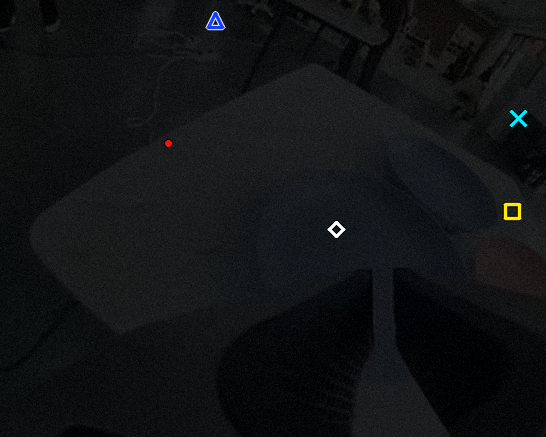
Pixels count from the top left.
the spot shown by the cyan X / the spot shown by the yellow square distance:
400 centimetres
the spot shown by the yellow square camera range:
48 centimetres
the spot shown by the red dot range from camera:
34 centimetres
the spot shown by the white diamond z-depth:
33 centimetres
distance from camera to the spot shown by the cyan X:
270 centimetres
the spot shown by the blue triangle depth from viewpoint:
266 centimetres
